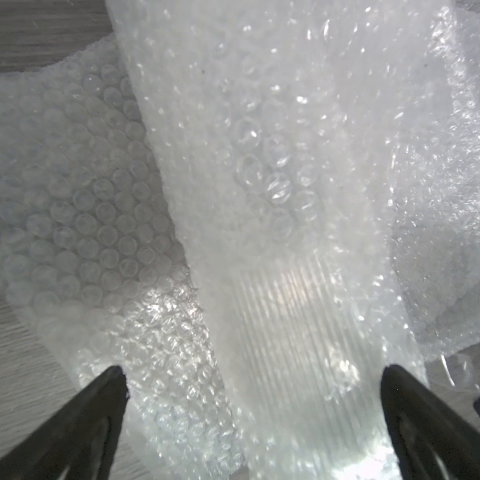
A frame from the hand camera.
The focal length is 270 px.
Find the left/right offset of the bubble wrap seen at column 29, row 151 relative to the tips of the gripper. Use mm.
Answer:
103 millimetres to the left
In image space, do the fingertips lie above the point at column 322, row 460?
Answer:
yes
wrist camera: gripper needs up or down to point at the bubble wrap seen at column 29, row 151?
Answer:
up
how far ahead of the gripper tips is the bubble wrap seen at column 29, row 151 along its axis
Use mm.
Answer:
about 66 millimetres
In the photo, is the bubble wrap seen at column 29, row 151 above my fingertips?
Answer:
yes
